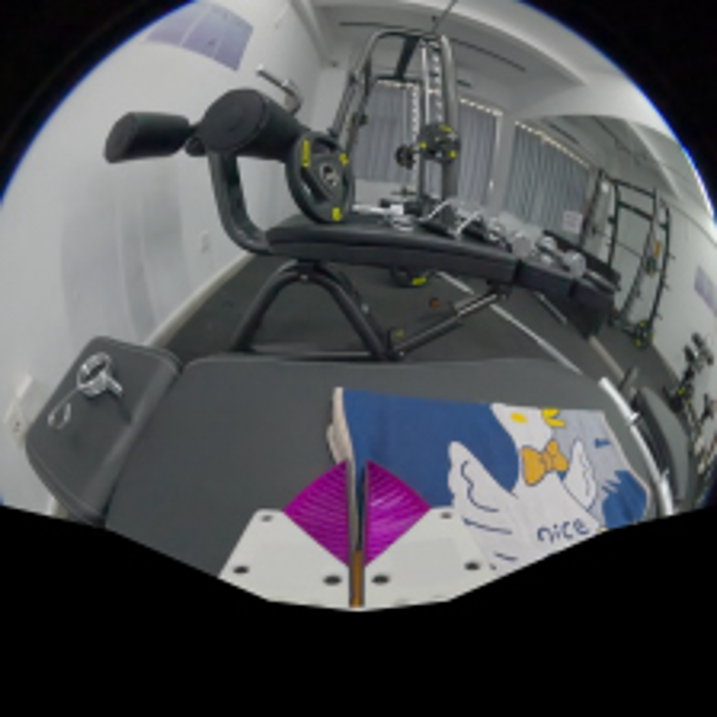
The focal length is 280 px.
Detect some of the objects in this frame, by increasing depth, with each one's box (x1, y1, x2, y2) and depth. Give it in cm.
1. blue cartoon towel: [330, 387, 650, 573]; 19.2 cm
2. black weight plate: [285, 131, 355, 224]; 56.3 cm
3. black weight bench: [106, 90, 611, 362]; 64.3 cm
4. silver dumbbell: [509, 230, 535, 259]; 64.8 cm
5. silver dumbbell: [535, 237, 586, 278]; 65.6 cm
6. black weight plate: [419, 122, 461, 163]; 142.9 cm
7. black weight plate: [391, 269, 429, 288]; 183.9 cm
8. black weight plate: [394, 144, 416, 170]; 262.7 cm
9. gray curtain: [352, 83, 496, 205]; 312.1 cm
10. gray curtain: [506, 128, 589, 230]; 334.7 cm

